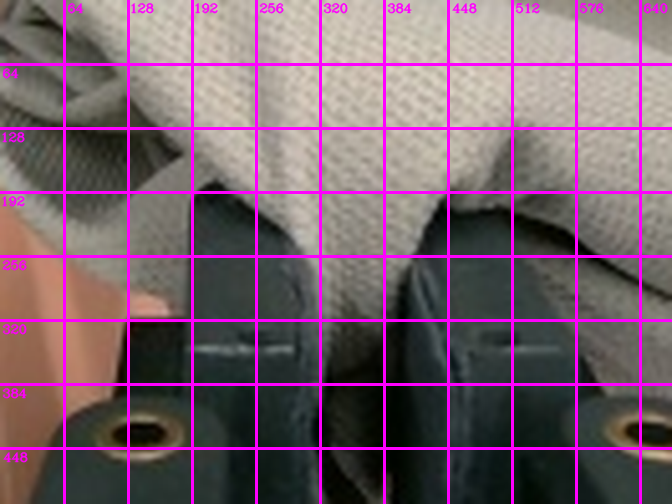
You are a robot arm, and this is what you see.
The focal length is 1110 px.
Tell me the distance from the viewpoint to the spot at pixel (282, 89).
~94 mm
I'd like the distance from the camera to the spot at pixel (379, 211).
~94 mm
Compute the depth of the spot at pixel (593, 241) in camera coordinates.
~107 mm
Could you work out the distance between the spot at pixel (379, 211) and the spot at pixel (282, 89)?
~13 mm
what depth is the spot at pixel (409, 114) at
~94 mm
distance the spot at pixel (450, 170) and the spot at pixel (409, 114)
~6 mm
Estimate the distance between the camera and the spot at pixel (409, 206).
~94 mm
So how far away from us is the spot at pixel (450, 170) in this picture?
~94 mm
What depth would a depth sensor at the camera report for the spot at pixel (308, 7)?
~97 mm
